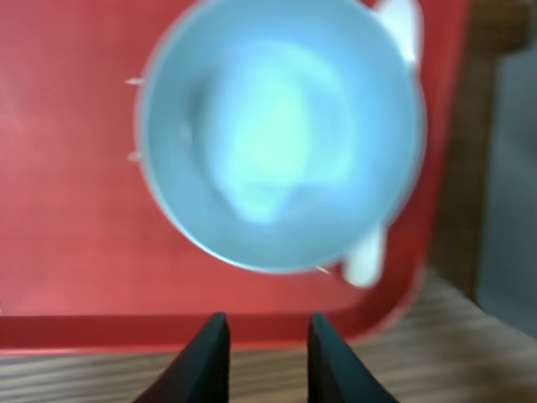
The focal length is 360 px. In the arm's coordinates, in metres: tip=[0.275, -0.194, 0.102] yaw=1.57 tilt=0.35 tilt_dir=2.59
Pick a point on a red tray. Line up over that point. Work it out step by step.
Red tray: pixel (58, 268)
Going straight down, the gripper lands at: (241, 256)
Gap right in the image ≈ -0.091 m
Gap up in the image ≈ -0.016 m
Image right, in the arm's axes = (cos(yaw), sin(yaw)) = (cos(1.57), sin(1.57)) = (0.001, 1.000)
Image up, in the arm's axes = (-sin(yaw), cos(yaw)) = (-1.000, 0.001)
Move = gap right × image right + gap up × image up = -0.091 × (0.001, 1.000) + (-0.016) × (-1.000, 0.001) = (0.016, -0.091) m
New position = tip + move = (0.275, -0.194) + (0.016, -0.091) = (0.291, -0.285) m
Length of the move = √(0.016² + (-0.091)²) = 0.092 m
Lined up already (within 0.02 m)? 0.092 ≥ 0.02, so no
